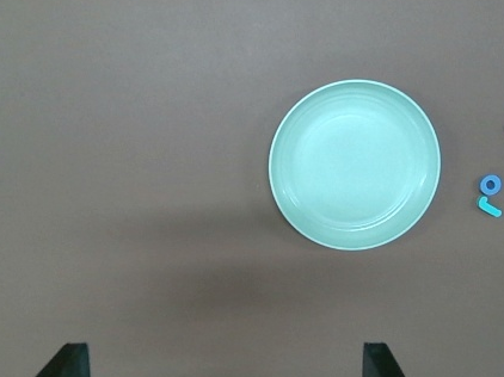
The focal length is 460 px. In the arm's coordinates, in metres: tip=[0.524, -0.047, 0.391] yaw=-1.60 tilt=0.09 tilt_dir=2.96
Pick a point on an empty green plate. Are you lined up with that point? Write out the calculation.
Empty green plate: at (356, 165)
Going straight down, the gripper lands at: (253, 170)
Offset right in the picture ≈ 0.123 m
Offset up in the picture ≈ 0.006 m
Picture right, in the arm's axes = (cos(yaw), sin(yaw)) = (cos(-1.60), sin(-1.60)) = (-0.029, -1.000)
Picture up, in the arm's axes = (-sin(yaw), cos(yaw)) = (1.000, -0.029)
Move = offset right × picture right + offset up × picture up = 0.123 × (-0.029, -1.000) + 0.006 × (1.000, -0.029) = (0.002, -0.123) m
Goal = tip + move = (0.524, -0.047) + (0.002, -0.123) = (0.526, -0.170) m
Length of the move = √(0.002² + (-0.123)²) = 0.123 m
Lined up (within 0.02 m)? 0.123 ≥ 0.02, so no
